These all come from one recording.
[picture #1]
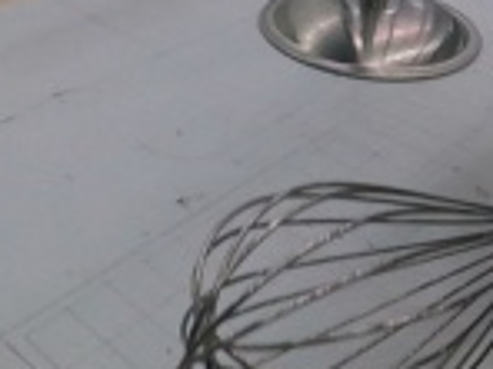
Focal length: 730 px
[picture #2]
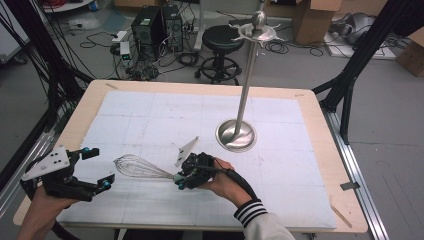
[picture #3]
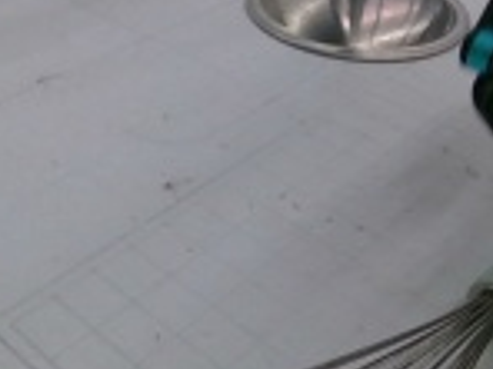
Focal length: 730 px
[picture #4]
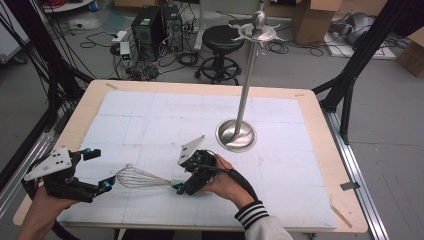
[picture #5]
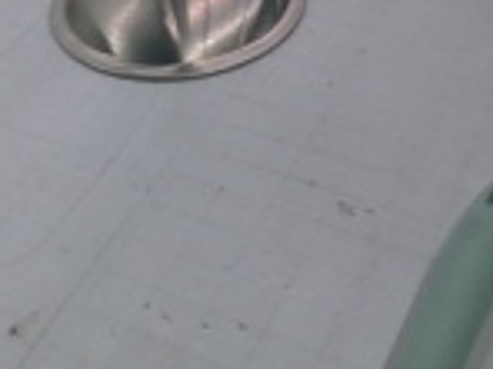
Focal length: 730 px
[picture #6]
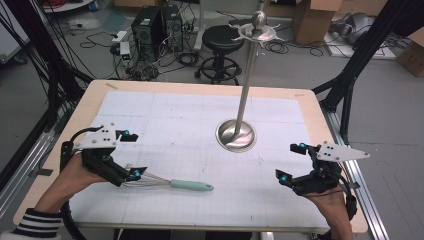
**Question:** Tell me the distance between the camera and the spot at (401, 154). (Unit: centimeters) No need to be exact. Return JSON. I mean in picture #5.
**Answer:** {"answer_cm": 34}

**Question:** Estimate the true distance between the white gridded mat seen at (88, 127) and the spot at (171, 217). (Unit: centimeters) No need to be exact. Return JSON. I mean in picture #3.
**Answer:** {"answer_cm": 8}

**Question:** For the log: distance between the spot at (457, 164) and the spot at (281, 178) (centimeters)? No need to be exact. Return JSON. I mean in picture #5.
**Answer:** {"answer_cm": 8}

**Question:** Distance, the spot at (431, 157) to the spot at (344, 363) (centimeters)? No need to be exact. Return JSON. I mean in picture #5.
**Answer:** {"answer_cm": 12}

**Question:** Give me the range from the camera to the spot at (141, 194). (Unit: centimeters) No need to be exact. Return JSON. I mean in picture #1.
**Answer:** {"answer_cm": 34}

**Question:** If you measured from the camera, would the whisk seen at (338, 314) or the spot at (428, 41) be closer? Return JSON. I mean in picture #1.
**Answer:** {"answer": "whisk seen at (338, 314)"}

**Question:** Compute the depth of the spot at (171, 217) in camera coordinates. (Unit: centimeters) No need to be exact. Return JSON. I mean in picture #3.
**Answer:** {"answer_cm": 32}

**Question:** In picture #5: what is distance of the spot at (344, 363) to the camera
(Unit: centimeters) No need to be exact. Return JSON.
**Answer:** {"answer_cm": 27}

